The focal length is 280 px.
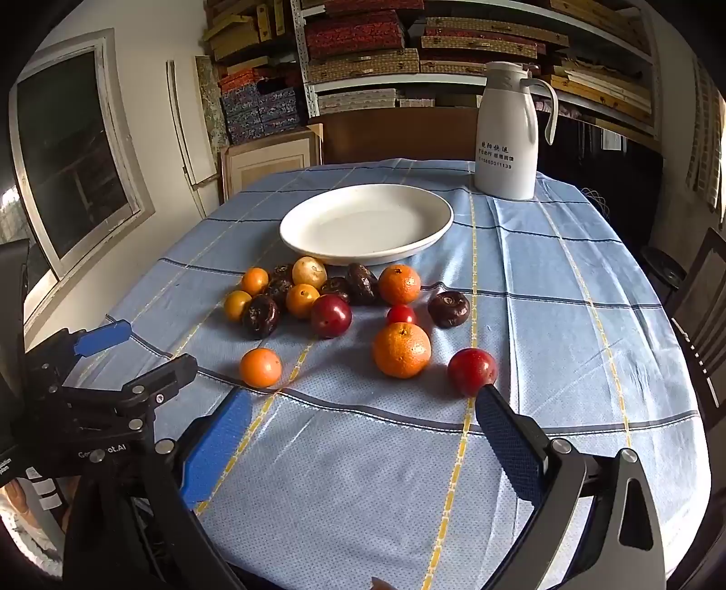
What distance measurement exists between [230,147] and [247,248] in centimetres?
137.1

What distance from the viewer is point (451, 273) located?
31.5 centimetres

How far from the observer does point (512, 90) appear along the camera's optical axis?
0.35 m

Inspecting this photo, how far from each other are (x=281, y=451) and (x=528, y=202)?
22.89 inches

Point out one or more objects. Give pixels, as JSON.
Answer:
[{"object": "round white ceramic plate", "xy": [318, 245]}]

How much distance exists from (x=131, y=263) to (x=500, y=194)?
59.70 inches

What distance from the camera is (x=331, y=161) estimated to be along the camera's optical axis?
1276 mm

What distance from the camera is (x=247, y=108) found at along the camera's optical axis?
123.3cm

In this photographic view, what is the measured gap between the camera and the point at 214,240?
0.48m

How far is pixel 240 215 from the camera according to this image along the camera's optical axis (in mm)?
560

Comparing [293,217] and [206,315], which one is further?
[293,217]

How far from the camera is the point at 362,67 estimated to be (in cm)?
95.5

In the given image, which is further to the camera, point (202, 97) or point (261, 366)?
point (202, 97)

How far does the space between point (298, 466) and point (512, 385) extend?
17.6cm

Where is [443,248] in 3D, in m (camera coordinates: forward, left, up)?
(0.357, -0.107, 0.079)

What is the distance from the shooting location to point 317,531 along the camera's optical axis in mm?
132

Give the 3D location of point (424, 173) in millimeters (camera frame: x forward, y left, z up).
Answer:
(624, -152, 330)
